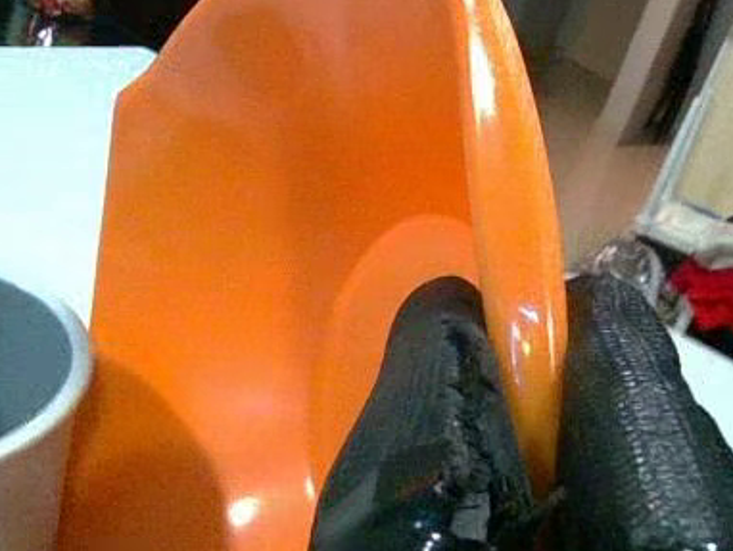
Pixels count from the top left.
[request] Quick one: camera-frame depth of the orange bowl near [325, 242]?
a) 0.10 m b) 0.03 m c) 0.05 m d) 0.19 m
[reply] d
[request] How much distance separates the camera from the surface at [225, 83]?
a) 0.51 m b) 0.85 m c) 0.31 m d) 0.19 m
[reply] d
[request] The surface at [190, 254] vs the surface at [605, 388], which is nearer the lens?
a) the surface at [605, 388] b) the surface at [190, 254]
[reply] a
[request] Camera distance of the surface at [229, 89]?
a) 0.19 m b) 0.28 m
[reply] a
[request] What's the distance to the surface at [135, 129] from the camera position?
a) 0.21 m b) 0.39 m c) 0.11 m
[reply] a
